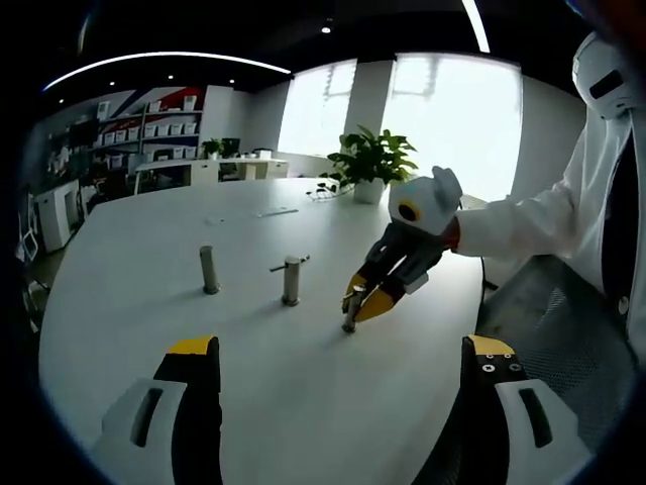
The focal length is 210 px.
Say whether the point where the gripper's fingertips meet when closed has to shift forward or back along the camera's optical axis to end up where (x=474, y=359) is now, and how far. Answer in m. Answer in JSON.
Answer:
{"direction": "back", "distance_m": 0.039}

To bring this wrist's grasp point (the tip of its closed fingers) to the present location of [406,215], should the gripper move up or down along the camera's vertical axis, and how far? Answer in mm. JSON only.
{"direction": "up", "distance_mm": 94}

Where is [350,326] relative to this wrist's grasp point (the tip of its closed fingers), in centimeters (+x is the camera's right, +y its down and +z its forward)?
(1.2, 3.7, 13.0)

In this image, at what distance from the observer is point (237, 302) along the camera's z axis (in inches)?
10.06

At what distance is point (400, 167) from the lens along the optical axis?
0.95m

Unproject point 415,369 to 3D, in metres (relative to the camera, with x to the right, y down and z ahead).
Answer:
(0.088, 0.138, 0.203)

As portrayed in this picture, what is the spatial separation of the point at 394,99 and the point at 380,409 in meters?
3.14

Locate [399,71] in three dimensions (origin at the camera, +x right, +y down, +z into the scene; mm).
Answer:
(855, -2449, 2141)

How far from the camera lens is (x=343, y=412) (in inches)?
5.89

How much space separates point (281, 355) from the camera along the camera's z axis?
0.20 metres

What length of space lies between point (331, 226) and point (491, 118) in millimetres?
2460

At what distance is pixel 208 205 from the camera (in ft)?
1.97

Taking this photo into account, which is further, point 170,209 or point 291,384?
point 170,209

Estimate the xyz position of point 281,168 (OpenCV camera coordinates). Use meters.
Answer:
(-0.906, -1.267, 3.184)

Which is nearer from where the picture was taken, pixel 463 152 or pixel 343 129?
pixel 463 152

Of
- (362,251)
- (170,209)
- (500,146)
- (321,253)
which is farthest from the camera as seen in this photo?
(500,146)

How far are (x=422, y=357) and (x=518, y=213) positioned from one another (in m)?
0.23

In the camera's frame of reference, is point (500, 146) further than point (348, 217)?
Yes

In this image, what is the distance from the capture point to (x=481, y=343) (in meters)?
0.09

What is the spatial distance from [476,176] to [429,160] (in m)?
0.61

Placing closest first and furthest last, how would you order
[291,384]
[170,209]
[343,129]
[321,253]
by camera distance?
1. [291,384]
2. [321,253]
3. [170,209]
4. [343,129]

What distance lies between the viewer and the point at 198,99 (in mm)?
3409

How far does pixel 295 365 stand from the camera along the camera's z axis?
0.19 m

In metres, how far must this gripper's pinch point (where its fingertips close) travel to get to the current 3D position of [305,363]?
0.11

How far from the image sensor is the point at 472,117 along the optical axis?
1.76m

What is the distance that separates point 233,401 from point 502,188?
2.62 m

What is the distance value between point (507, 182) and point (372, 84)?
2.21 metres
